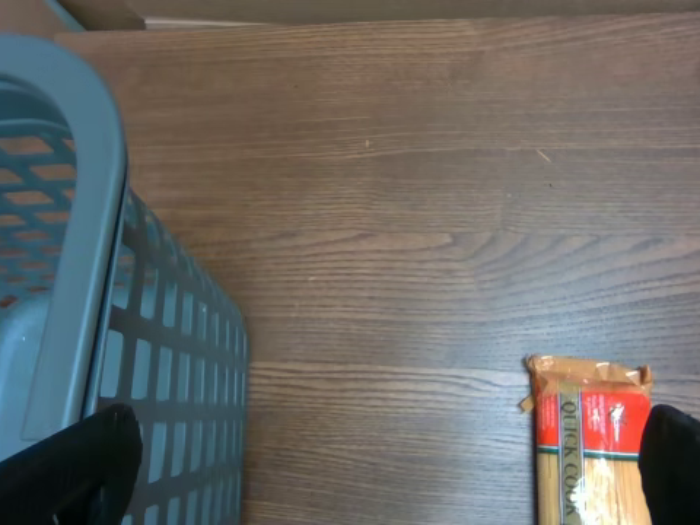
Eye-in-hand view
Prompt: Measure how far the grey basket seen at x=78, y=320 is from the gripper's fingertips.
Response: About 111 millimeters

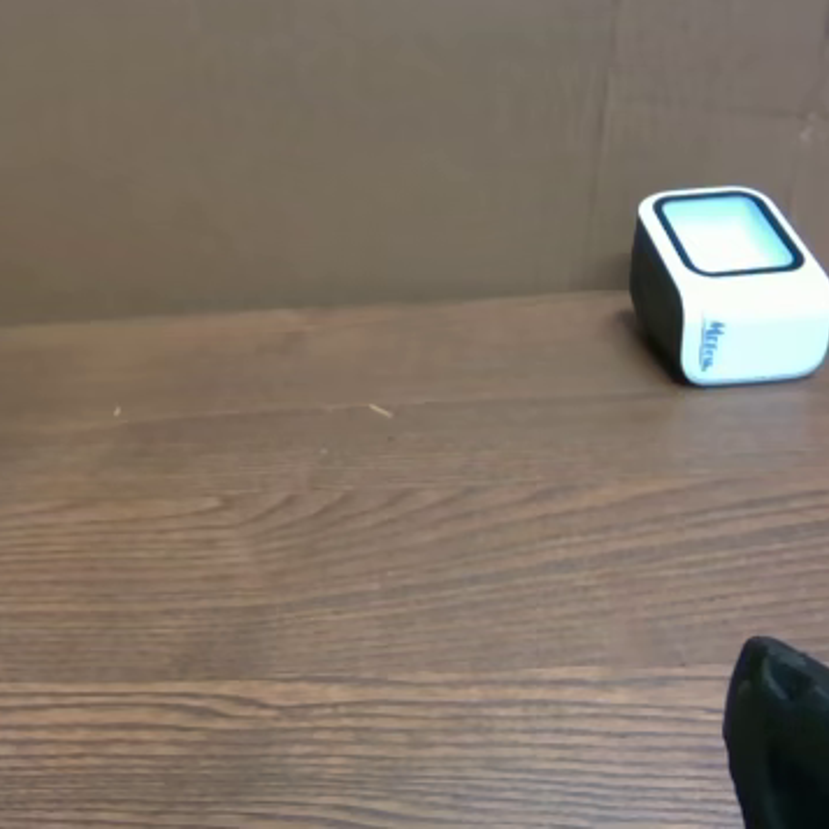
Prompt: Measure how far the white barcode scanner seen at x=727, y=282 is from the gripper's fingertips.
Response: About 443 millimeters

